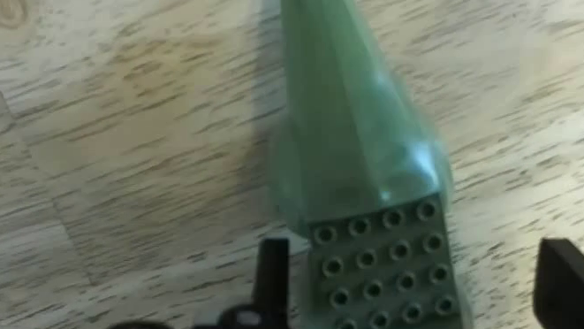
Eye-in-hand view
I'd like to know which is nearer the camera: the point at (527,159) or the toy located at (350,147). The toy located at (350,147) is in front.
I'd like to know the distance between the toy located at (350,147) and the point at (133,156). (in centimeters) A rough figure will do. Roughly 7 centimeters.
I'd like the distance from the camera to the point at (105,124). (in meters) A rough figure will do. Maybe 0.19 meters.
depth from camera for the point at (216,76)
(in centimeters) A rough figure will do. About 19 centimeters from the camera.
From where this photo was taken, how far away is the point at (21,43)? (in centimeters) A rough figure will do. 18 centimeters.
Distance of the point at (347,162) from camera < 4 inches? no
